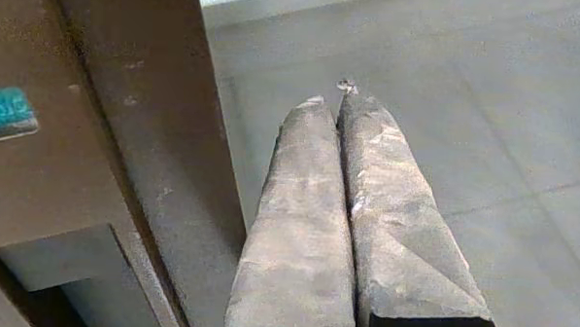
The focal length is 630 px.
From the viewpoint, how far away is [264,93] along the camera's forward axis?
1681 mm

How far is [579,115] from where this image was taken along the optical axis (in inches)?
63.58

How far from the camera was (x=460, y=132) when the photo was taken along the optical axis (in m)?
1.591

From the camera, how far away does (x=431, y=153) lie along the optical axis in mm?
1551

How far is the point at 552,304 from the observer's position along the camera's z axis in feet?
4.250

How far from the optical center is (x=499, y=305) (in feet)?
4.241

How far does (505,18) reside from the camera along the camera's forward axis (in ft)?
6.102

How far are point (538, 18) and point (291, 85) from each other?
0.766 m

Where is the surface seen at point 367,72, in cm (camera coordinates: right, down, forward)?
(20.8, -24.9, 173.2)

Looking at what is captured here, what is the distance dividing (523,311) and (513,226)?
0.208 metres

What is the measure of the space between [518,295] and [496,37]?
807 mm

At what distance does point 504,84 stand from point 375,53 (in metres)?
0.357

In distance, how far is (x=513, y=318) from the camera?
50.16 inches

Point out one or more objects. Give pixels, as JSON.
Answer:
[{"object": "recessed handle pocket", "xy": [92, 317]}]

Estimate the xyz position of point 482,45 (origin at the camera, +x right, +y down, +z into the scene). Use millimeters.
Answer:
(538, -334, 1789)
